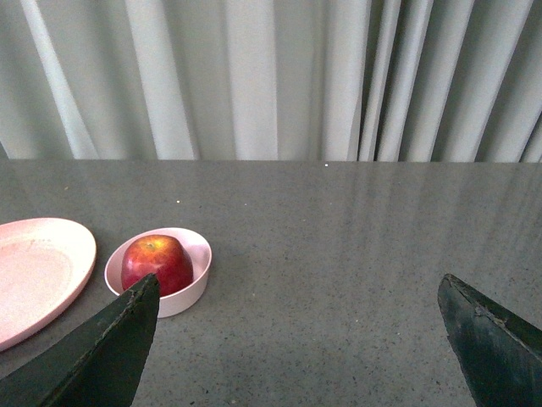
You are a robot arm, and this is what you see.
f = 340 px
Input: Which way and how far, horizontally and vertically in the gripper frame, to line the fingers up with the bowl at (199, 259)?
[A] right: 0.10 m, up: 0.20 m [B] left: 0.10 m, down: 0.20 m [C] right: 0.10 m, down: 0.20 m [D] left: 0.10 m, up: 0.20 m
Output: [B] left: 0.10 m, down: 0.20 m
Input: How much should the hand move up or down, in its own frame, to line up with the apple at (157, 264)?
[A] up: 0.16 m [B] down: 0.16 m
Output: [B] down: 0.16 m
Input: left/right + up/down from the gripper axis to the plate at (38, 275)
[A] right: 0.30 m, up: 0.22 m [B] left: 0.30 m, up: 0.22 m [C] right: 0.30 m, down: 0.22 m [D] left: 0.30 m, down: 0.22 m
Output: [D] left: 0.30 m, down: 0.22 m
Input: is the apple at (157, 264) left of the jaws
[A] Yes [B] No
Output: [A] Yes
